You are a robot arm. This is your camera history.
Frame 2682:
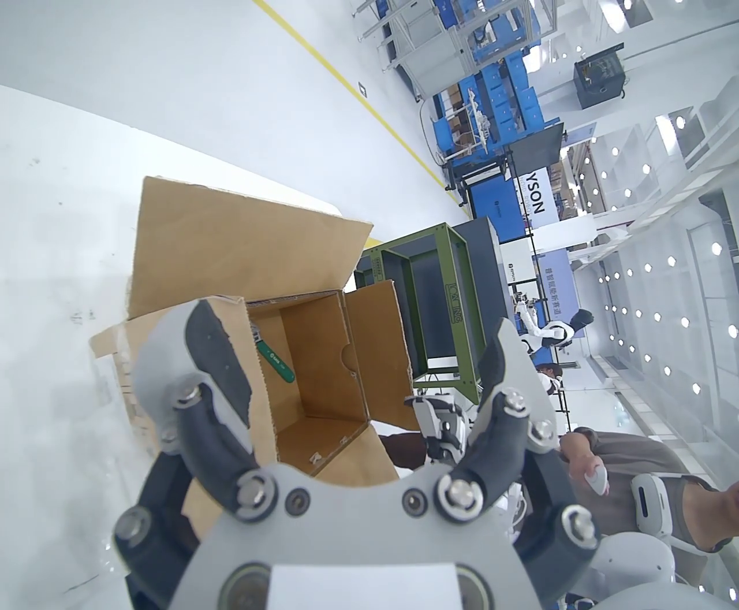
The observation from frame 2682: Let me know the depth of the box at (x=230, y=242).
Approximately 0.8 feet.
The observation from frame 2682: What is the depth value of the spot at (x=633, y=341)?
Maybe 18.6 feet.
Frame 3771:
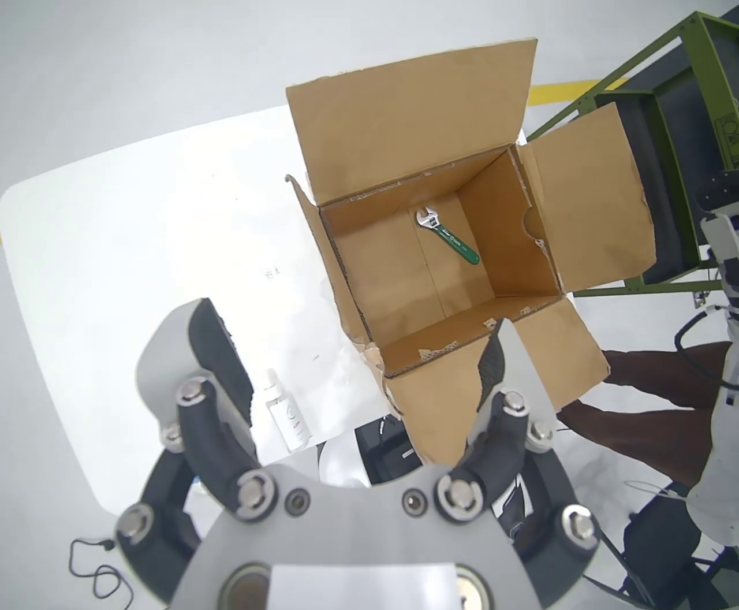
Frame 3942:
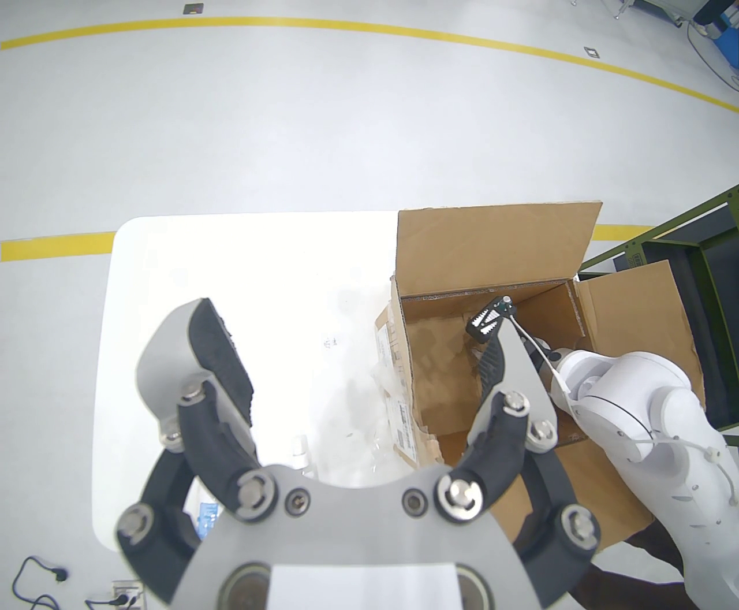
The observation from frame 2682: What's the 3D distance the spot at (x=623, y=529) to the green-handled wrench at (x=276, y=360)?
Around 3.4 feet, point to point.
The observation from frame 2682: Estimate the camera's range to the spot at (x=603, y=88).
Around 12.7 feet.
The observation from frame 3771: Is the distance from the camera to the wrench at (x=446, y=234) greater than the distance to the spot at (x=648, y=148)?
No
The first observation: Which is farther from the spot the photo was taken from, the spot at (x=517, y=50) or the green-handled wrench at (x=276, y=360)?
The spot at (x=517, y=50), I'd say.
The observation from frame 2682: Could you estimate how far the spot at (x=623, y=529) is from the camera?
Close to 2.2 feet.
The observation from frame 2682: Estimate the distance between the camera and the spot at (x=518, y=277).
15.6 feet from the camera.
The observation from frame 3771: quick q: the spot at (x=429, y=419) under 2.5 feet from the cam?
Yes
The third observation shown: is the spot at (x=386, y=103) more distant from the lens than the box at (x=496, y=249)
Yes
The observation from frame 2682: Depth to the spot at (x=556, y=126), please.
It's about 13.2 feet away.
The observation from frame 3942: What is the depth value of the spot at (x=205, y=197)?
Close to 4.2 feet.
